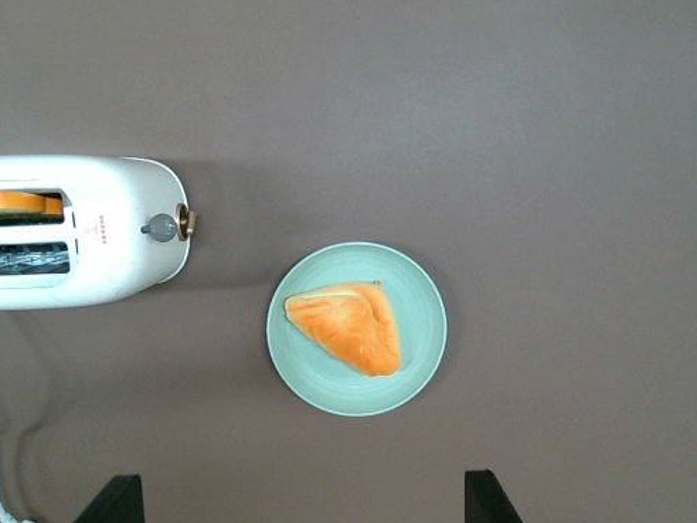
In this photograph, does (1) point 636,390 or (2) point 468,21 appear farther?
(1) point 636,390

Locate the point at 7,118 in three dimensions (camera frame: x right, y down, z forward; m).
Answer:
(-0.372, -0.156, 0.592)

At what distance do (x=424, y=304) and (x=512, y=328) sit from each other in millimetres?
108

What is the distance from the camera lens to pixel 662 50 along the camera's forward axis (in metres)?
0.591

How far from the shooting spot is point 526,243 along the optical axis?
61.6 centimetres

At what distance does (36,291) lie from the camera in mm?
456

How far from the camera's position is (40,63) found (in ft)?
1.922

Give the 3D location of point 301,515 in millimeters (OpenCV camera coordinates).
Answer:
(-58, 311, 656)

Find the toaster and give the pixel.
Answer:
(33, 230)

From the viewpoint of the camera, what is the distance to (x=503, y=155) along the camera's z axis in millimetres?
603

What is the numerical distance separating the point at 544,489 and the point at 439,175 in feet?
1.315

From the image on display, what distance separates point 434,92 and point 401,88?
35 mm

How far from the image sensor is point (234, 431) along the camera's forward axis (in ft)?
2.104

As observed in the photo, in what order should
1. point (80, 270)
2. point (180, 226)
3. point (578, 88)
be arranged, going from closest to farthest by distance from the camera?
point (80, 270) < point (180, 226) < point (578, 88)

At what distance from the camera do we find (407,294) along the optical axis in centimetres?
61.5

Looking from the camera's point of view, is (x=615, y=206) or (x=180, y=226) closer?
(x=180, y=226)

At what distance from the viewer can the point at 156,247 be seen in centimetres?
48.7

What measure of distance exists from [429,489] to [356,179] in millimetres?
381
